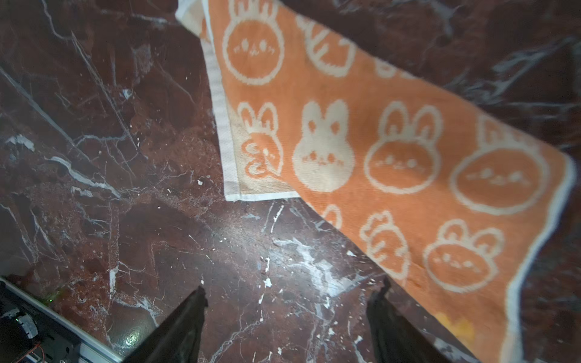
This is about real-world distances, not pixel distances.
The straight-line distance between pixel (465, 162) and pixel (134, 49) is 31 centimetres.
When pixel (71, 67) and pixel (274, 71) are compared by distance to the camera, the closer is pixel (274, 71).
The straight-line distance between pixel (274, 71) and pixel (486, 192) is 17 centimetres.
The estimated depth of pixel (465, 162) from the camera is 14 centimetres.
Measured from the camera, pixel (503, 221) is 14 centimetres away.
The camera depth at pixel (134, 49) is 22 centimetres.
